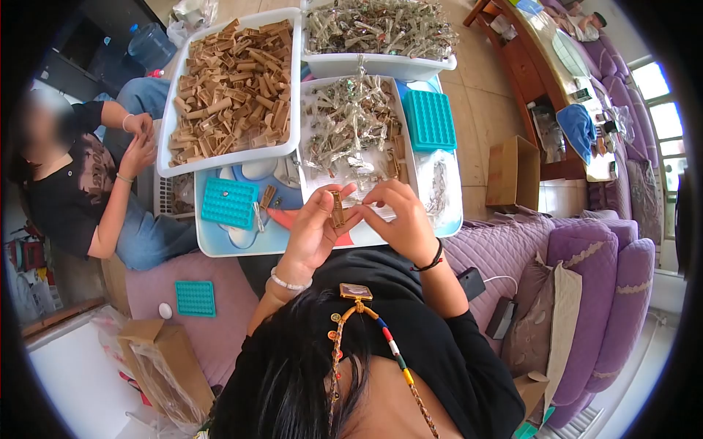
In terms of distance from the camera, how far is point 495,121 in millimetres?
1045

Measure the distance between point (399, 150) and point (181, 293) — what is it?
0.654 meters

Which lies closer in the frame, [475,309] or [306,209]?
[306,209]

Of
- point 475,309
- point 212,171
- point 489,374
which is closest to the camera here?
point 489,374

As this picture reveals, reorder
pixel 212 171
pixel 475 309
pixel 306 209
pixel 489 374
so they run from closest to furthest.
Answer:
pixel 489 374 < pixel 306 209 < pixel 212 171 < pixel 475 309

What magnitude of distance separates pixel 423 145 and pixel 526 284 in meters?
0.548

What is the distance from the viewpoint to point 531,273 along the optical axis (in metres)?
0.531

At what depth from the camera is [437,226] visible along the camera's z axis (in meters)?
0.428

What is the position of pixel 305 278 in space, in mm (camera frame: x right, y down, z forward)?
(-62, 78, 307)

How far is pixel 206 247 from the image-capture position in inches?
16.46

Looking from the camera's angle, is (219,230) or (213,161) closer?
(213,161)

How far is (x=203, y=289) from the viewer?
481mm

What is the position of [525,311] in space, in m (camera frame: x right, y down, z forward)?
(0.541, 0.272, 0.497)

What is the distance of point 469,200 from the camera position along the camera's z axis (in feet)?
3.483

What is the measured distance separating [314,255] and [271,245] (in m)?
0.175

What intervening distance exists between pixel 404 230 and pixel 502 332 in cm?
58.4

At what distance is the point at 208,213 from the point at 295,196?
197mm

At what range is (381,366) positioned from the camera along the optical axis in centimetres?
20.2

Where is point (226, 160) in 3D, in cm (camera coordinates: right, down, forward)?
(-19.4, -9.9, 30.6)

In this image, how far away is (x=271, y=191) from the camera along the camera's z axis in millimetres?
419

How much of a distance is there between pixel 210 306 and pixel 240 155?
41.1cm

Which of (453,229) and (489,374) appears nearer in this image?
(489,374)

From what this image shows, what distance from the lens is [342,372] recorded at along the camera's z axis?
0.197 metres
